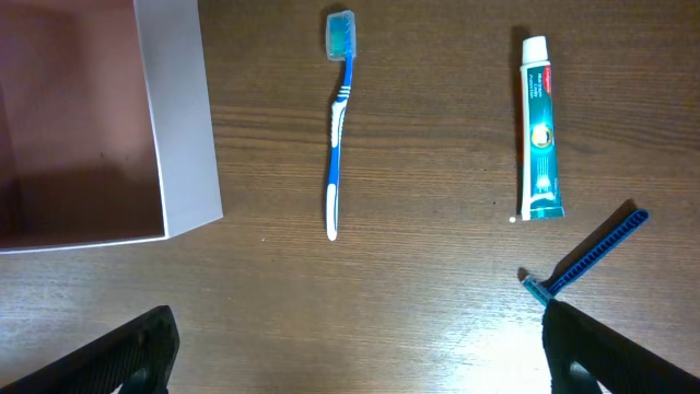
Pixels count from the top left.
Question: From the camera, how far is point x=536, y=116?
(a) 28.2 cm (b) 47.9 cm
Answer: (a)

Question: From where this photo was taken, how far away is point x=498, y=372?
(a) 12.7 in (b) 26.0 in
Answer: (a)

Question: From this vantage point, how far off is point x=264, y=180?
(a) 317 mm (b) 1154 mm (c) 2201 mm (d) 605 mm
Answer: (a)

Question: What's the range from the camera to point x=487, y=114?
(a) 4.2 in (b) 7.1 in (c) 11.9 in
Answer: (c)

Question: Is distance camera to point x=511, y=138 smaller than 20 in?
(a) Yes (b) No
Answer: (a)

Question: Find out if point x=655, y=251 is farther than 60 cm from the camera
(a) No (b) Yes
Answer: (a)

